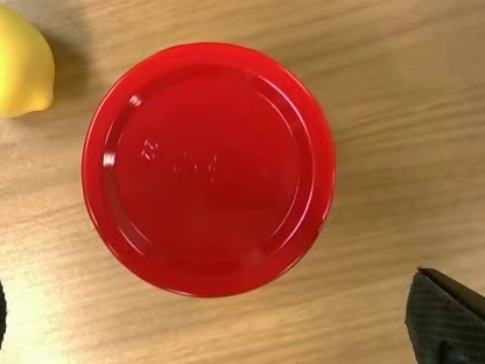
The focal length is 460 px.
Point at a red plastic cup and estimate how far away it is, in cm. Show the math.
Position in the image: (209, 155)
Edges: (82, 170), (335, 170)
Apparent size = 335 - 82 = 253 px
True size ~ 6.0 cm
Distance from the camera = focal length * true size / apparent size = 460 * 6.0 / 253 = 10.9 cm
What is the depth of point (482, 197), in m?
0.21
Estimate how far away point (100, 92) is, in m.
0.23
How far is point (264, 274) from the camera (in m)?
0.11
